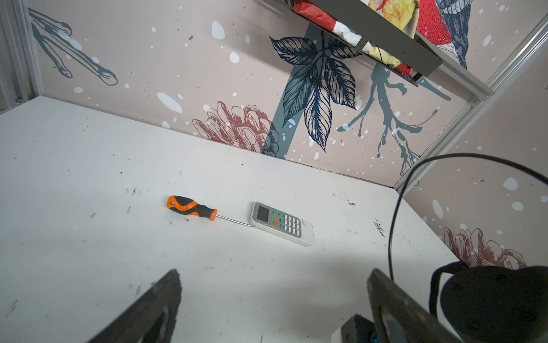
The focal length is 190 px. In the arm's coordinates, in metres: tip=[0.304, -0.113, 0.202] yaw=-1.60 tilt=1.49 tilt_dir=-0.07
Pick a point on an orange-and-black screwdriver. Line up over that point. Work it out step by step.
Orange-and-black screwdriver: pixel (191, 206)
Going straight down, the gripper lands: below the image
Error right in the image ≈ -0.072 m
Error up in the image ≈ 0.188 m
Image right, in the arm's axes = (cos(yaw), sin(yaw)) = (cos(-1.60), sin(-1.60)) = (-0.029, -1.000)
Image up, in the arm's axes = (-sin(yaw), cos(yaw)) = (1.000, -0.029)
Move = error right × image right + error up × image up = -0.072 × (-0.029, -1.000) + 0.188 × (1.000, -0.029) = (0.190, 0.067) m
New position = tip + move = (0.304, -0.113) + (0.190, 0.067) = (0.494, -0.046) m
Distance to move = √(0.190² + 0.067²) = 0.201 m
Lined up before moving (within 0.02 m)? 0.201 ≥ 0.02, so no
